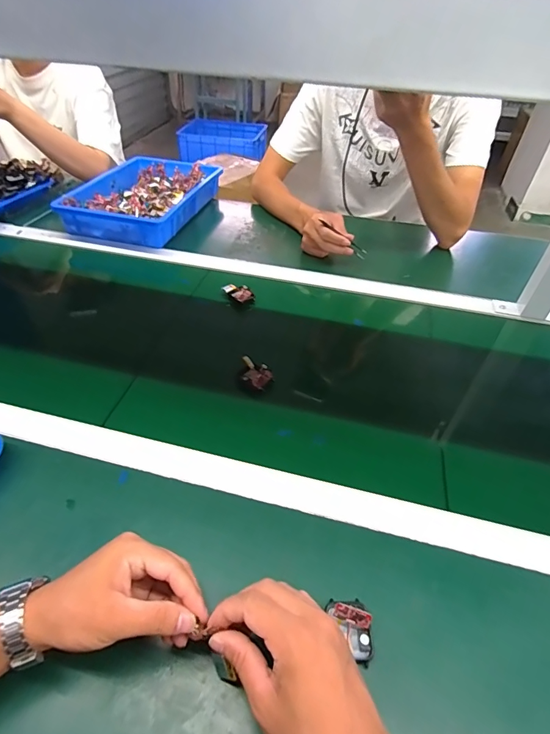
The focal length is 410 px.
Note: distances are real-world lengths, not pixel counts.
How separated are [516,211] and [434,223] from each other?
188.6 cm

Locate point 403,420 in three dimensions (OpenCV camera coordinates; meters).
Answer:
(0.396, 0.166, 1.281)

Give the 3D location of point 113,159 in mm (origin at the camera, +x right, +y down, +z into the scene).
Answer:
(-410, -521, 1013)

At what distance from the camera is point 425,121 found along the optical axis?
0.663 meters

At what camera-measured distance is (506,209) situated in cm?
238.0

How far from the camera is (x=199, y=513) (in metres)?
0.422

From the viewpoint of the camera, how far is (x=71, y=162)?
940 millimetres

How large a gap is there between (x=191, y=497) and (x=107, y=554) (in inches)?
5.36

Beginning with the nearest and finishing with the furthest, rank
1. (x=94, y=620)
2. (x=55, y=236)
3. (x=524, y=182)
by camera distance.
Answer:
1. (x=94, y=620)
2. (x=55, y=236)
3. (x=524, y=182)

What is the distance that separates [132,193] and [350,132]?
1.599 ft

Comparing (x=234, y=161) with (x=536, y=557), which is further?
(x=234, y=161)

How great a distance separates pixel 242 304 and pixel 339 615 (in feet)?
1.566

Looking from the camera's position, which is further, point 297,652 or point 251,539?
point 251,539

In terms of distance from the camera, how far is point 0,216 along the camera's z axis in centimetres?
83.8

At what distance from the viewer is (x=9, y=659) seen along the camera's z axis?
27.2 cm

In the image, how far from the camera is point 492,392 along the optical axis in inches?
31.86

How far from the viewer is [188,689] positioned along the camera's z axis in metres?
0.312

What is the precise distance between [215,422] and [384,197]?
717mm

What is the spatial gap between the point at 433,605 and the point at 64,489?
1.239ft

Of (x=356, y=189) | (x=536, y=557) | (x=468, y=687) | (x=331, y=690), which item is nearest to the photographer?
(x=331, y=690)

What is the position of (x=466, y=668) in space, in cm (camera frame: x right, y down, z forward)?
(15.6, 24.8, 33.8)

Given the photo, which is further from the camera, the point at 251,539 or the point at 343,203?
the point at 343,203

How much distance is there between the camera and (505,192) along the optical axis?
245.3 cm
